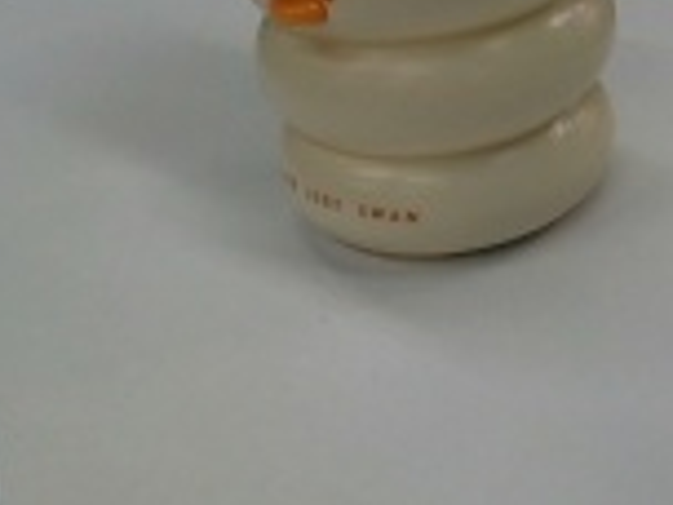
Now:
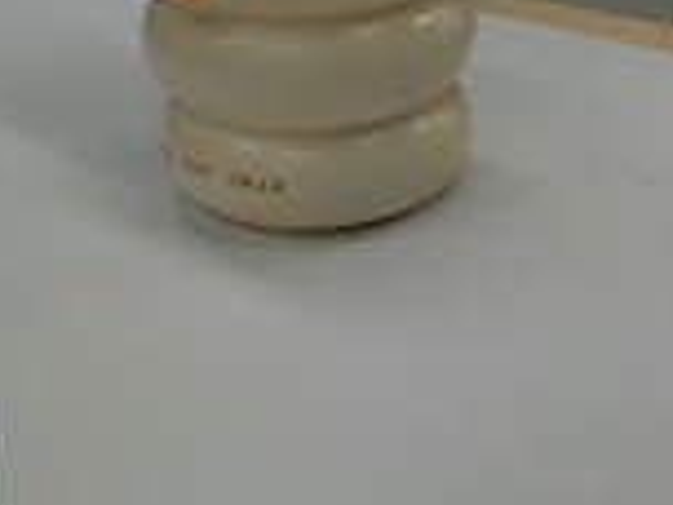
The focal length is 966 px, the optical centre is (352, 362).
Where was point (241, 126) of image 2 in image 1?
[368, 153]
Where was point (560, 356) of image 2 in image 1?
out of view
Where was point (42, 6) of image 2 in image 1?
[140, 8]
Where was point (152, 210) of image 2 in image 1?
[277, 239]
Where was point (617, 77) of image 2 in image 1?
out of view
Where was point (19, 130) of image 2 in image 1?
[132, 154]
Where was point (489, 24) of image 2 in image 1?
out of view
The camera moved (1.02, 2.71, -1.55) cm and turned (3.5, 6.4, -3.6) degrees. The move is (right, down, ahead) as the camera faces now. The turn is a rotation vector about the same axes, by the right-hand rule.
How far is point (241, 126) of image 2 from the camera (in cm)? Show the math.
Match in image 1: (368, 153)
Lens distortion: small
With the camera's turn undone = (368, 153) rotated by (-3.5, -6.4, 3.6) degrees = (271, 211)
Shift in y = 211 - 126 = 85 px
Pixels from centre = 211 - 362 = -151 px
Depth = (focal length * move down - pixels from centre * move ahead) / shift = (966 * 2.71 - (-151) * (-1.55)) / 85 = (2617.86 - 234.05) / 85 = 2383.81 / 85 = 28.0 cm
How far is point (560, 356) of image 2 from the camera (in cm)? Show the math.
Match in image 1: out of view, so can't triangulate
Depth: about 24.4 cm
